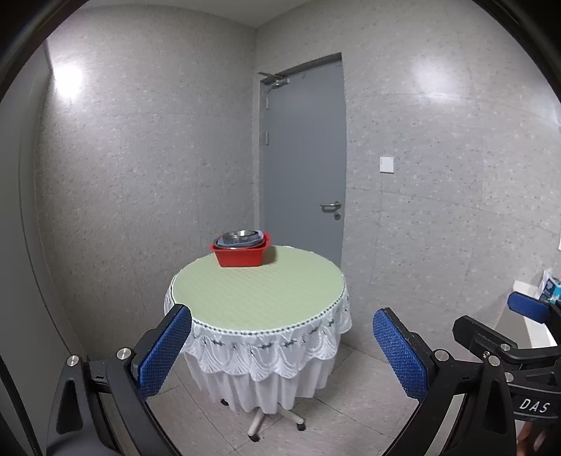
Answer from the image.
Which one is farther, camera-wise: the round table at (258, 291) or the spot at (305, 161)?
The spot at (305, 161).
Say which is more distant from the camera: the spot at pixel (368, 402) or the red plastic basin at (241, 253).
The spot at pixel (368, 402).
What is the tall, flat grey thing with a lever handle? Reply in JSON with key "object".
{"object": "door"}
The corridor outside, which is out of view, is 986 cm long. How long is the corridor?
The corridor is 986 cm long.
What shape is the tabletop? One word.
Round
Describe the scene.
A cloth-covered table stands on a tiled floor in a room with grey walls. A red container holding metal bowls sits on it, and there is a closed door behind. Black gripper jaws with blue pads are visible in the foreground.
